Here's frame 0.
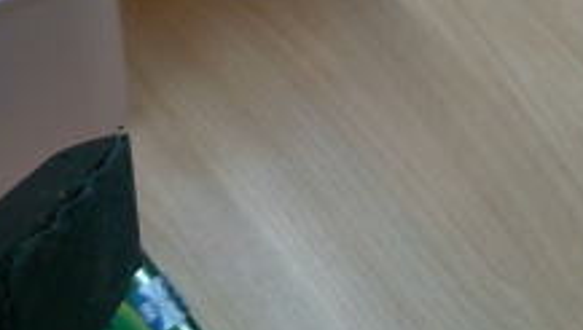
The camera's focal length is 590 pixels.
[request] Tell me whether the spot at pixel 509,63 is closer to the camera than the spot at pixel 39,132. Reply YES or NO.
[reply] NO
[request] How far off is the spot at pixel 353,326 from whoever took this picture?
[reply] Around 0.261 metres
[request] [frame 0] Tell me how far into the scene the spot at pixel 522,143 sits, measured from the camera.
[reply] Around 0.309 metres
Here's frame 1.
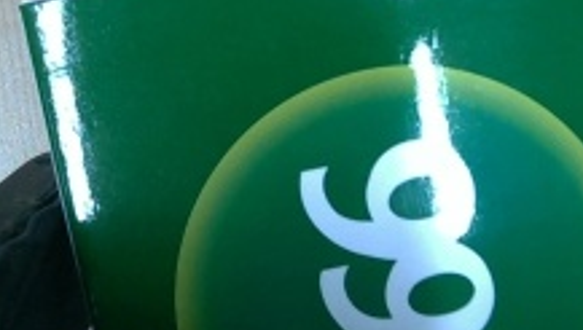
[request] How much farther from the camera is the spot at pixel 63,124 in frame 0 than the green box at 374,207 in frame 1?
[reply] 0.165 metres
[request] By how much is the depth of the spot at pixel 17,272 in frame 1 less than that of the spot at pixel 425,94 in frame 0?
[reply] 0.242 metres
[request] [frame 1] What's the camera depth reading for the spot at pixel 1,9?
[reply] Around 0.144 metres
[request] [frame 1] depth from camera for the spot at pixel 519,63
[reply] Around 0.061 metres
